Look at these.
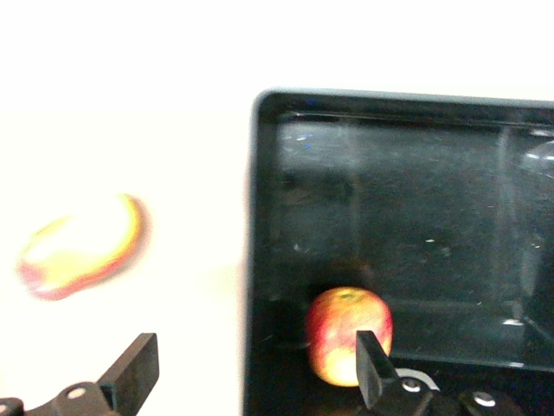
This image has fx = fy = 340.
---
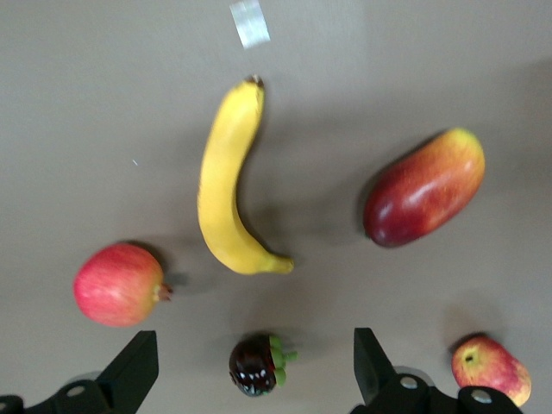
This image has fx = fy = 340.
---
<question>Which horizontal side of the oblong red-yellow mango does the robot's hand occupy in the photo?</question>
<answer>left</answer>
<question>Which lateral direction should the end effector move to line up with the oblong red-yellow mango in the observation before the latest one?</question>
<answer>left</answer>
